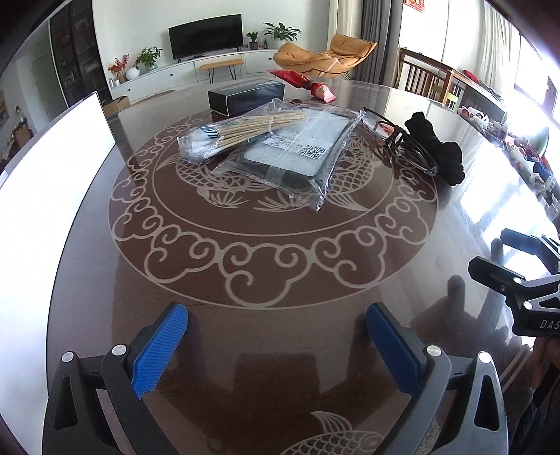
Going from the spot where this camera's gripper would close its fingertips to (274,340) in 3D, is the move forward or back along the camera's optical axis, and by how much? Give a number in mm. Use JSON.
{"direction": "back", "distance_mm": 21}

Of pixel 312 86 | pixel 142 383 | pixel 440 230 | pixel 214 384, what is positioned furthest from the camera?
pixel 312 86

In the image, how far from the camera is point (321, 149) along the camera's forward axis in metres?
0.189

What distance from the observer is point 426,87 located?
133.7cm

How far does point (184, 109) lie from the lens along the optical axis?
1.012 feet

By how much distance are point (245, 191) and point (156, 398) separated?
16.3cm

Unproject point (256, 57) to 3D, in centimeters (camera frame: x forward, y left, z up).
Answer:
(183.2, 22.4, 214.7)

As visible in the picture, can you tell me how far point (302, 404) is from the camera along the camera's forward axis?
0.290 ft

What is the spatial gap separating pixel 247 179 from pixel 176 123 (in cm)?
20.1

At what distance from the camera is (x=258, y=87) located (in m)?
0.257

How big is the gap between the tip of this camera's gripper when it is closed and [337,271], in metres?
0.043

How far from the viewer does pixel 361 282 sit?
127 mm

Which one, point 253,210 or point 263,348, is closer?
point 263,348

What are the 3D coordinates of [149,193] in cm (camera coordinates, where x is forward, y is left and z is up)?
(17.7, 11.9, 4.6)

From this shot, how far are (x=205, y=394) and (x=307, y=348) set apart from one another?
6.2cm

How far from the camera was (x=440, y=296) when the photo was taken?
0.117 m

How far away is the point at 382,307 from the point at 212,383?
0.099 m

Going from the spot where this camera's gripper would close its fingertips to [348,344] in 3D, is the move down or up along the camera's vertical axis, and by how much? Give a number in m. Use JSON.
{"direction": "down", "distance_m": 0.023}

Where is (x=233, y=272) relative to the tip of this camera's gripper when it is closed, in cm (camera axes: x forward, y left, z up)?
(0.2, 2.6, 1.6)

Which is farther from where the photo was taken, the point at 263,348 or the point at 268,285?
the point at 268,285

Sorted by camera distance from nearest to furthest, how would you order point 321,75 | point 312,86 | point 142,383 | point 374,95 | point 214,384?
point 142,383 < point 214,384 < point 312,86 < point 374,95 < point 321,75

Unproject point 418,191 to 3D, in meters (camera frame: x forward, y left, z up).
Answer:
(0.179, -0.144, 0.051)

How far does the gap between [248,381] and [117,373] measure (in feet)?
0.223

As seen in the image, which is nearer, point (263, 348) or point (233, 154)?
point (263, 348)

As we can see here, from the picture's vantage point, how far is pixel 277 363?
10.2 centimetres

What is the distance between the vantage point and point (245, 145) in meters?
0.197

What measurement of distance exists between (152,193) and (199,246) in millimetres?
88
